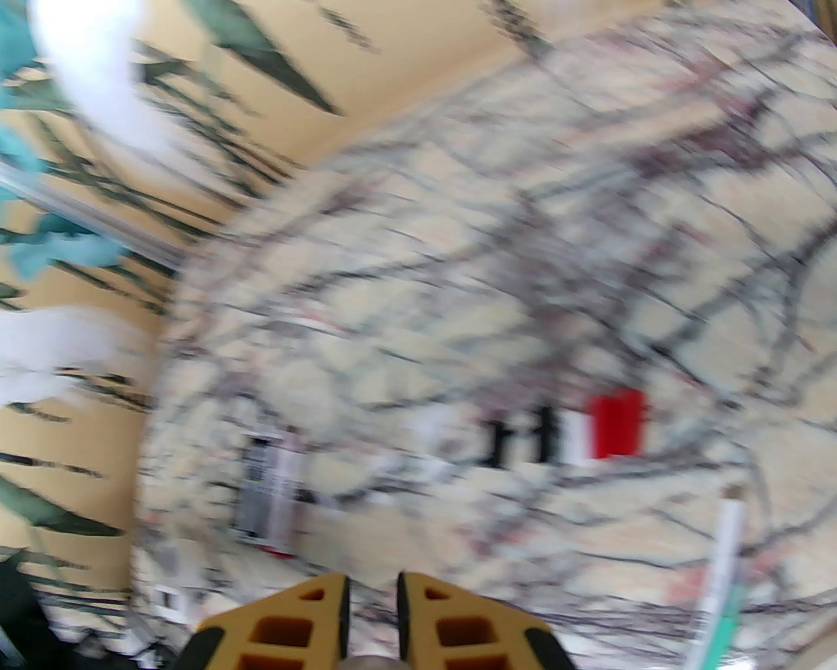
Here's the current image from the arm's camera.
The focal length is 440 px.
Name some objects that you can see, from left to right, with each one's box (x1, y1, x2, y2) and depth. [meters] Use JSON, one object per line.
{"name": "white plastic part", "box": [152, 584, 192, 626], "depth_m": 0.450}
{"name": "red and white block", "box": [561, 389, 645, 467], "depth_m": 0.224}

